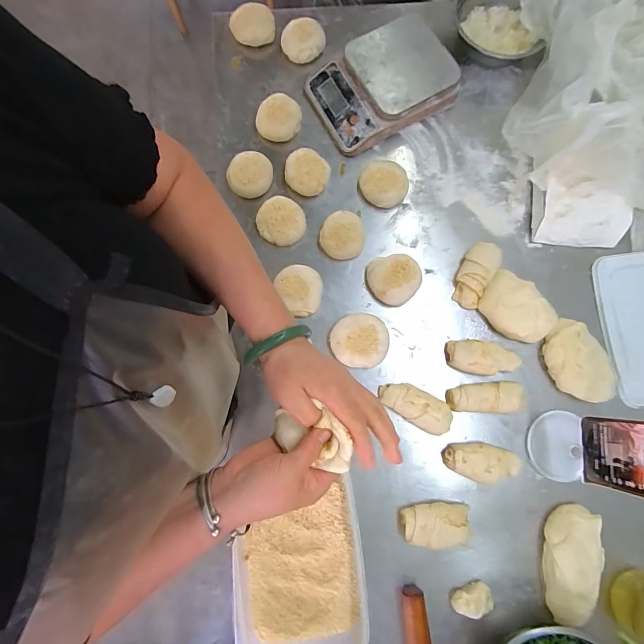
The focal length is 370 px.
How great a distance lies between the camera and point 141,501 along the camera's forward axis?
245mm

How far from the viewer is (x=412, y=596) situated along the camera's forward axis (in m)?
0.481

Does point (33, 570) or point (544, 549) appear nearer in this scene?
point (33, 570)

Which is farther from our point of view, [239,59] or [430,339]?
[239,59]

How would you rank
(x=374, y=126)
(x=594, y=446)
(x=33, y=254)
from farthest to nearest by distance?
1. (x=374, y=126)
2. (x=594, y=446)
3. (x=33, y=254)

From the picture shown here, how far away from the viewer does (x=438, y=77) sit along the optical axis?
56.9 cm

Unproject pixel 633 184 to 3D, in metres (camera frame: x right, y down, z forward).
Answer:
(0.447, -0.197, 0.530)

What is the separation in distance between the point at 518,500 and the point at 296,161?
1.944 ft

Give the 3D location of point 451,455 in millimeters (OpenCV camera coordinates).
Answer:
(179, 185, 511)

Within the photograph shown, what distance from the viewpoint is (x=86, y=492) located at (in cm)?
20.9

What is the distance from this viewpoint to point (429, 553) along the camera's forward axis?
0.503m

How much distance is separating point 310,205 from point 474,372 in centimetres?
35.8

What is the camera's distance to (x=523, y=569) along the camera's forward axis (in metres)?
0.505

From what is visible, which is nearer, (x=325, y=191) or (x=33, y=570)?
(x=33, y=570)

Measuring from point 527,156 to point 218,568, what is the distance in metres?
1.450

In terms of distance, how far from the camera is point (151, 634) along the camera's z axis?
3.806ft

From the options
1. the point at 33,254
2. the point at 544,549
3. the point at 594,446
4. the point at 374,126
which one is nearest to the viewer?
the point at 33,254

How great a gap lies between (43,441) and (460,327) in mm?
518

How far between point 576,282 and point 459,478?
0.345 metres

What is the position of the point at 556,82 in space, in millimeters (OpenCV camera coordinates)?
(347, -354, 545)

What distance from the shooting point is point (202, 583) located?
3.999 ft

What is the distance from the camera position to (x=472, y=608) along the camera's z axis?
18.67 inches

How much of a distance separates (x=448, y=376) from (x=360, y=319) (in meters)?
0.158
